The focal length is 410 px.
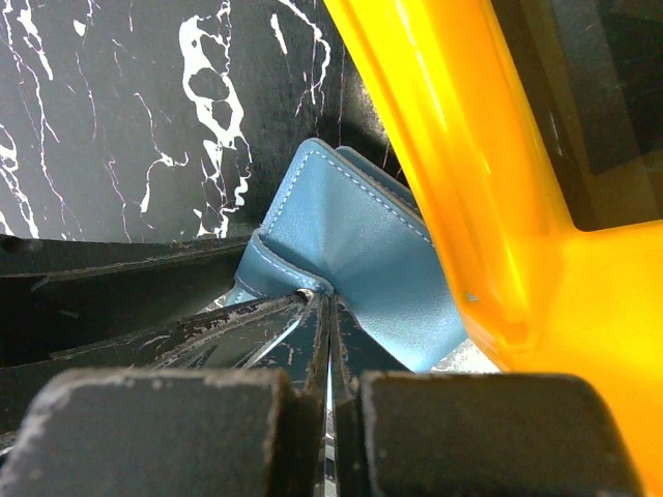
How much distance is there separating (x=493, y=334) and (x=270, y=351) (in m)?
0.050

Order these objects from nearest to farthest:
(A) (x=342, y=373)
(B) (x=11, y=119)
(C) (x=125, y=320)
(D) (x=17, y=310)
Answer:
(A) (x=342, y=373)
(D) (x=17, y=310)
(C) (x=125, y=320)
(B) (x=11, y=119)

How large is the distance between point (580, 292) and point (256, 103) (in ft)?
0.374

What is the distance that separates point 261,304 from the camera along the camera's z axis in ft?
0.439

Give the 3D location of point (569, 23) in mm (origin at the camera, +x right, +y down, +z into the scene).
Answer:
(51, -50, 88)

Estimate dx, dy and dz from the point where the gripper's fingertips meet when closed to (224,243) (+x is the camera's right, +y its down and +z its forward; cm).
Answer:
(-4.0, -2.3, 0.1)

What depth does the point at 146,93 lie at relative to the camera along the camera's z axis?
0.159 metres

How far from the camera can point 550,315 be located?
8.9 centimetres

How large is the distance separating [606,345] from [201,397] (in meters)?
0.078

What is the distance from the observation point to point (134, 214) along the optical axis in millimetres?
203

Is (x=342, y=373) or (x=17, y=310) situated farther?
(x=17, y=310)

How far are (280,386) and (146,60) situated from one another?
6.17 inches

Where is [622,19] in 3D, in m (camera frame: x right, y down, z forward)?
(0.059, -0.048, 0.083)

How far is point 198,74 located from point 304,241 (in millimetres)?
72

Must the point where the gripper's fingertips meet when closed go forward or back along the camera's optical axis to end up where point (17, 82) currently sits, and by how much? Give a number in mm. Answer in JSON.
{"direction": "forward", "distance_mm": 41}

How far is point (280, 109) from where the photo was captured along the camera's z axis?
137mm

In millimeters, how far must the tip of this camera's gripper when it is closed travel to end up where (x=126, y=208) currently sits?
123

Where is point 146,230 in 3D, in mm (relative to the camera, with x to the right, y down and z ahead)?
(-96, -11, 204)

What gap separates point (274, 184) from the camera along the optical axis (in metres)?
0.155

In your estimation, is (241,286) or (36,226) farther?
(36,226)

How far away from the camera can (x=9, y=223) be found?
0.267m

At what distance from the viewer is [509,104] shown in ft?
0.302

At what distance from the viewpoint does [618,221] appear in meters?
0.103

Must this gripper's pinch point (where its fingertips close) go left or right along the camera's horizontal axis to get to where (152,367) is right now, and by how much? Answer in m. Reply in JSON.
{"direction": "left", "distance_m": 0.048}

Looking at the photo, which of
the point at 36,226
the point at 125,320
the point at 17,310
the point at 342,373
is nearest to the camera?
the point at 342,373

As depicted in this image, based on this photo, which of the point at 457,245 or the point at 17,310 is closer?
the point at 457,245

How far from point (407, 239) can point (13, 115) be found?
213 mm
